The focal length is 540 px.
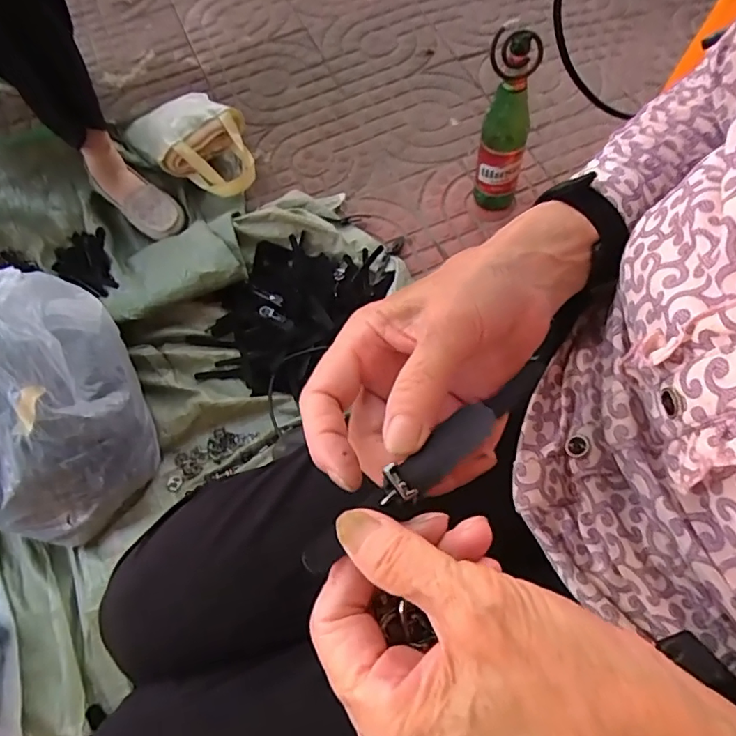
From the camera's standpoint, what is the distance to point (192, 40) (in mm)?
1092

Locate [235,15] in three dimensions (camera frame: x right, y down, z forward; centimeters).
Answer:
(-27.8, -74.1, 112.8)

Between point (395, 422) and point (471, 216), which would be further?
point (471, 216)

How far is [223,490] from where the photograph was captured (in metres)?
0.336

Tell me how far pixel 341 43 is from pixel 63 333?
2.764 ft

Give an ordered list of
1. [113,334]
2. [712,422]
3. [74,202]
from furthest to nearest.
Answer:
[74,202]
[113,334]
[712,422]

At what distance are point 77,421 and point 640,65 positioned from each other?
1213mm

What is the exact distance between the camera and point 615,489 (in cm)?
27.1

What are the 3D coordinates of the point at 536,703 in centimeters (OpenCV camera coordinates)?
(4.6, 9.2, 14.7)

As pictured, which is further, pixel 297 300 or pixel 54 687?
pixel 297 300

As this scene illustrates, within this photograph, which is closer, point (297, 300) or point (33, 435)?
point (33, 435)

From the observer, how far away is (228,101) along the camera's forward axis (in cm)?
105.6

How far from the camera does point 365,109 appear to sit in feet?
3.447

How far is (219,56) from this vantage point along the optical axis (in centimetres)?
109.1

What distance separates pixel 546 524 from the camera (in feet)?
0.983

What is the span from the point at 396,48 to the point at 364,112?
196mm

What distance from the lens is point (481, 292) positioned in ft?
0.754

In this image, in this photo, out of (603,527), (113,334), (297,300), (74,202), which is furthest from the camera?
(74,202)

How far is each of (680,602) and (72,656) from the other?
641 millimetres

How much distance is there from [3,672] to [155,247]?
1.976ft

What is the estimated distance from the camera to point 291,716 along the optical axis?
0.259 m

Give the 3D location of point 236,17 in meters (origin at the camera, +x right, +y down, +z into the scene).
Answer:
(-0.276, -0.737, 1.128)

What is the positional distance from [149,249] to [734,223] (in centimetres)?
84.4
